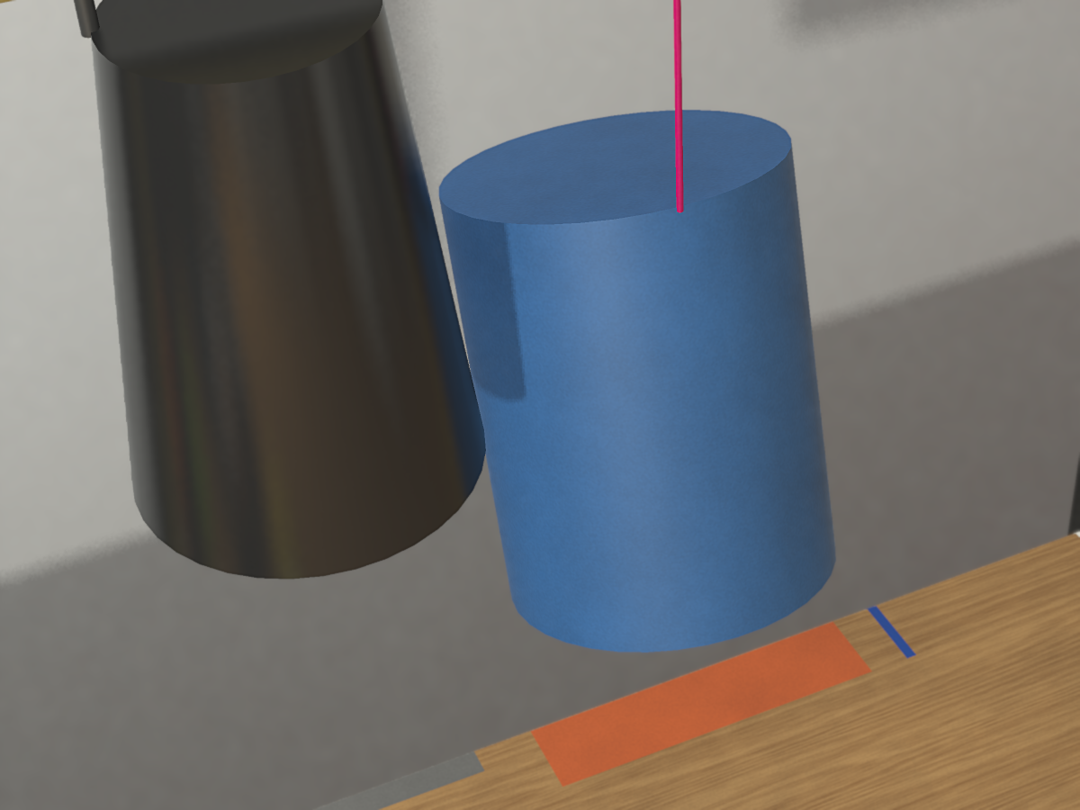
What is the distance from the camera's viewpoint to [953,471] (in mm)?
1247

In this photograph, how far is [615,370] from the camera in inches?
17.07

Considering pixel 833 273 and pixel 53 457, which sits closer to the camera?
pixel 53 457

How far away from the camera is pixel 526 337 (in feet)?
1.438

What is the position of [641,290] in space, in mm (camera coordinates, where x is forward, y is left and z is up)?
(426, -21, 24)

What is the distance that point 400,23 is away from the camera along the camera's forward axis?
91.1cm

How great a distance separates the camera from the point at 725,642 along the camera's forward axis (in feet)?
4.108

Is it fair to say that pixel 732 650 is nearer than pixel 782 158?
No

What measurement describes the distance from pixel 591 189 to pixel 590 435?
53 millimetres

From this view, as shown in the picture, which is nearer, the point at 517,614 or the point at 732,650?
the point at 517,614

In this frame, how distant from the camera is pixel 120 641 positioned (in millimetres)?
1053

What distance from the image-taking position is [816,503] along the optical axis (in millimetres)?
469

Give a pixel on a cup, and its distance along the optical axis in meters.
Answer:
[278,286], 0.358 meters

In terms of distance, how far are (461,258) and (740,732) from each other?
28.3 cm

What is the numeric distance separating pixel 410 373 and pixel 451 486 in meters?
0.031

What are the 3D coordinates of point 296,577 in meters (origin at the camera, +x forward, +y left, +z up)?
(0.392, 0.047, -0.033)

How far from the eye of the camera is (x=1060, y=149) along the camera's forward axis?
3.691 ft

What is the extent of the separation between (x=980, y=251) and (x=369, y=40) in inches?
33.23
